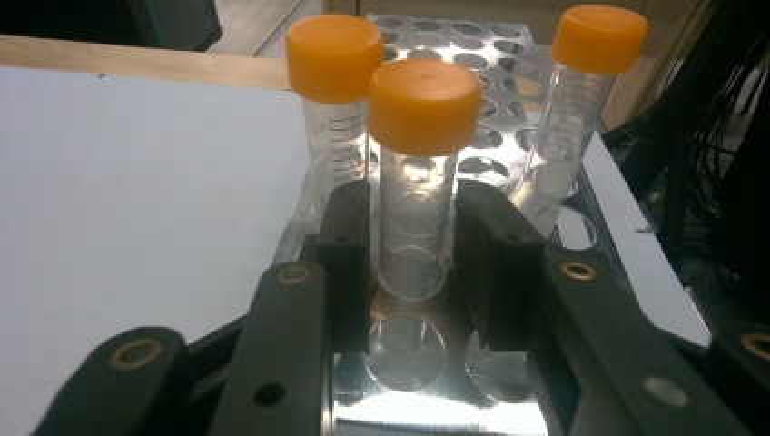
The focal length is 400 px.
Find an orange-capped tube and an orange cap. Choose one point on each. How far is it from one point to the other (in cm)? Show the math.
Orange-capped tube: pixel (425, 89), depth ≈ 6.3 cm
Orange cap: pixel (333, 40), depth ≈ 8.1 cm
Gap across the image ≈ 2.4 cm
Depth gap = 8.1 − 6.3 = 1.8 cm
Distance = √(gap across the image² + depth gap²) = √(2.4² + 1.8²) = 3.0 cm
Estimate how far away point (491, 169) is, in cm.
14.2
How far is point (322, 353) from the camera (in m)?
0.05
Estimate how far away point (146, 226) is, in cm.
21.1
